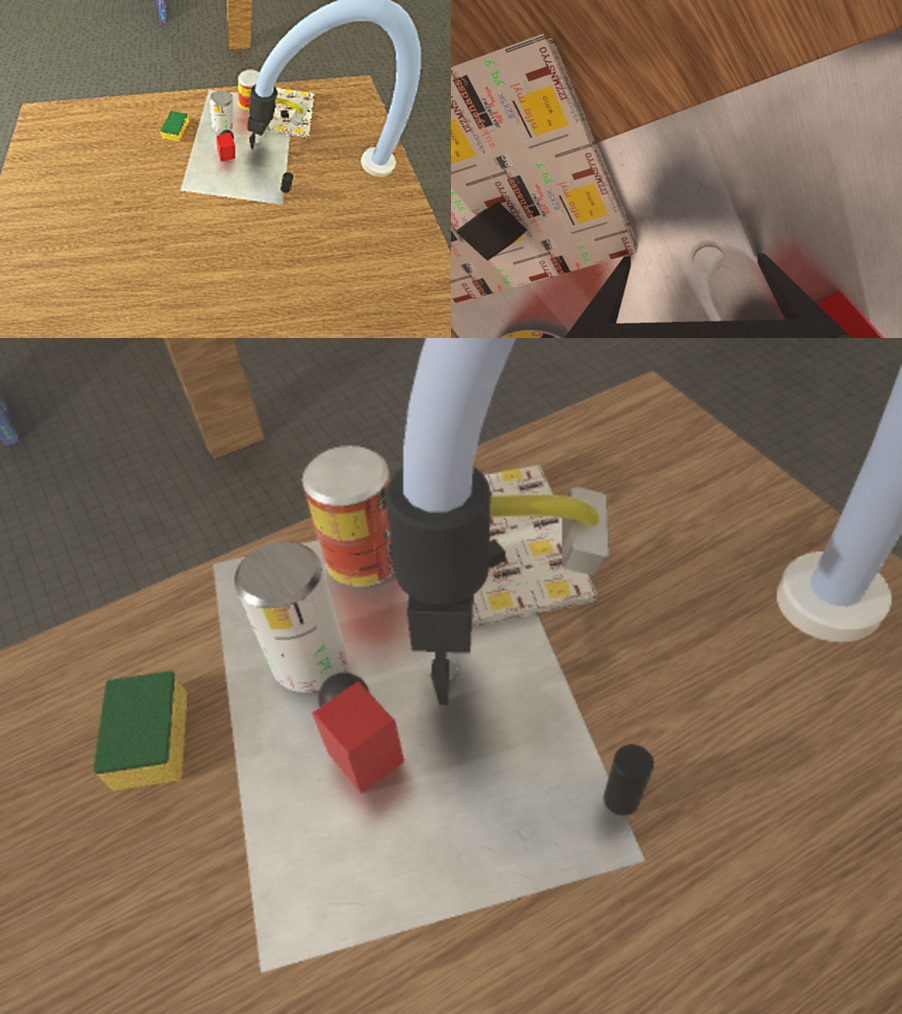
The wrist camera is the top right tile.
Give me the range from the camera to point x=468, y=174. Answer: 13.1 cm
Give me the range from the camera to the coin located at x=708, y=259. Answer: 15.6 cm
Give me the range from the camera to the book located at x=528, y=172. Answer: 13.1 cm
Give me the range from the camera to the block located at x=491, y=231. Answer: 12.3 cm
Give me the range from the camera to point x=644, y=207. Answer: 14.7 cm
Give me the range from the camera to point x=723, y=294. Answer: 16.6 cm
